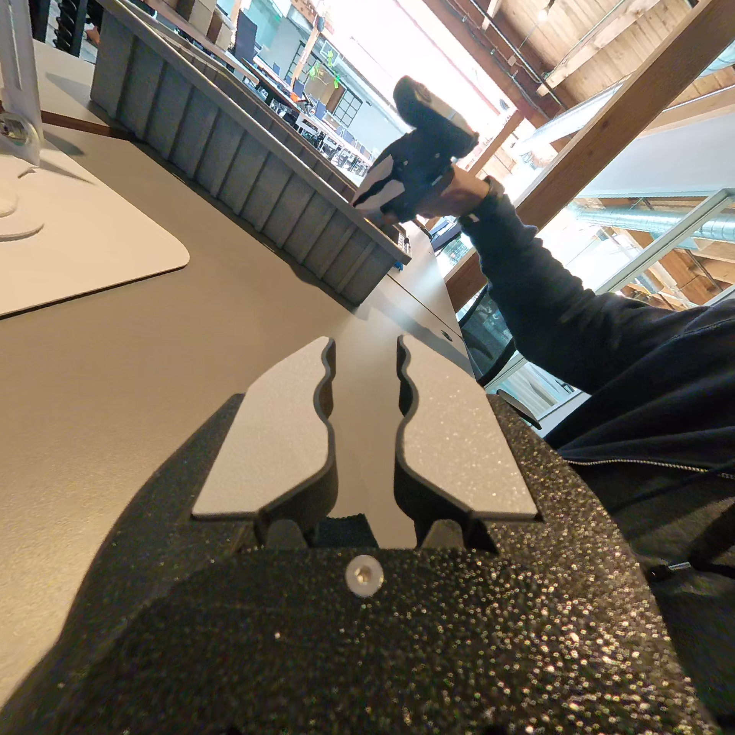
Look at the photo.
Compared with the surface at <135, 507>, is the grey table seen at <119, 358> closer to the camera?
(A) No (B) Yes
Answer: A
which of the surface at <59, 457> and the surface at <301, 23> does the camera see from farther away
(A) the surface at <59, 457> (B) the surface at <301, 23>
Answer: B
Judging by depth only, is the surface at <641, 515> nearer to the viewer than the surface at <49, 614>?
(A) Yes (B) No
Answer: B
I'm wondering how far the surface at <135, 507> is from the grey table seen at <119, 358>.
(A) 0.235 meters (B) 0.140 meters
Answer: B
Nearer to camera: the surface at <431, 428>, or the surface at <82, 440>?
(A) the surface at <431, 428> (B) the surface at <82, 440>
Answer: A
